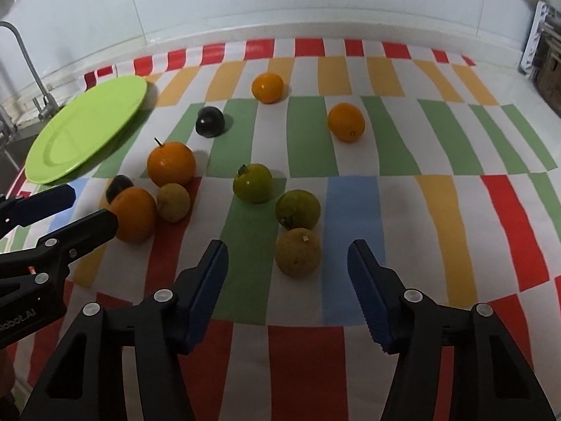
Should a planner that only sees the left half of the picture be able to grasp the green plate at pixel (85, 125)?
Yes
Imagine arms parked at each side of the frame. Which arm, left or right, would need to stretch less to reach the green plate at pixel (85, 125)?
Left
